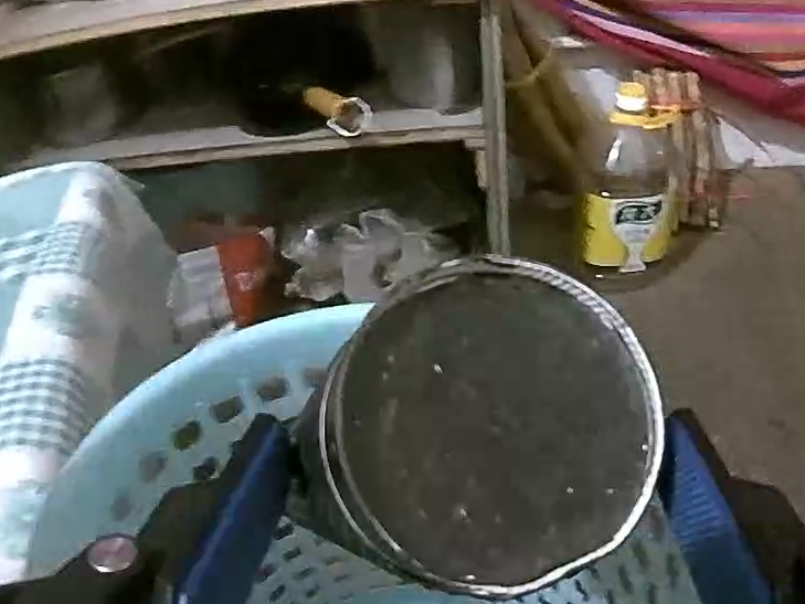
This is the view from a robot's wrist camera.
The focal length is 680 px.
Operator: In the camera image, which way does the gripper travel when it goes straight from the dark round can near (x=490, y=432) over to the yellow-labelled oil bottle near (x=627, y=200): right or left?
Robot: Right
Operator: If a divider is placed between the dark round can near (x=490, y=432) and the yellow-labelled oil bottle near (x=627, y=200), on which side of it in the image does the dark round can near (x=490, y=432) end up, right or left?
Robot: Left
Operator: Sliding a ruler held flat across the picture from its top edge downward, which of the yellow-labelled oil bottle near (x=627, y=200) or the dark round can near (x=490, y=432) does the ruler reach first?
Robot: The yellow-labelled oil bottle
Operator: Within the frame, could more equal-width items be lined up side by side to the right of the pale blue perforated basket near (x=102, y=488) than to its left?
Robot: Yes
